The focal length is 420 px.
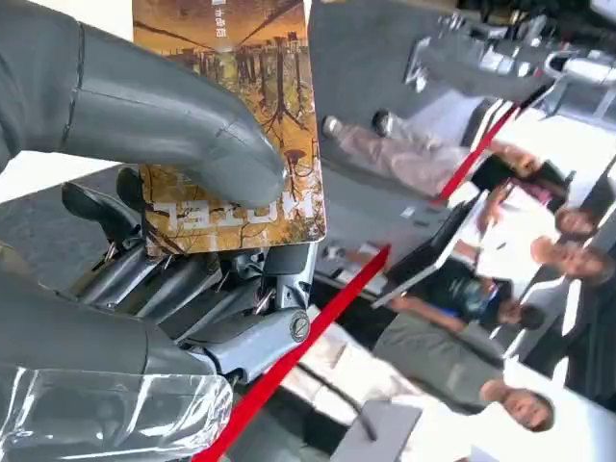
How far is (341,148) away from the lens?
2.79 meters

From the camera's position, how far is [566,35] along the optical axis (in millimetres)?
1916

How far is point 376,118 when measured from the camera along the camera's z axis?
11.659 ft

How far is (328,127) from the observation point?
9.197 feet

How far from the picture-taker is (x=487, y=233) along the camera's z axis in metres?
2.43

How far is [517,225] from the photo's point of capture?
7.906 ft

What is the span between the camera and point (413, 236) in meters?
1.46
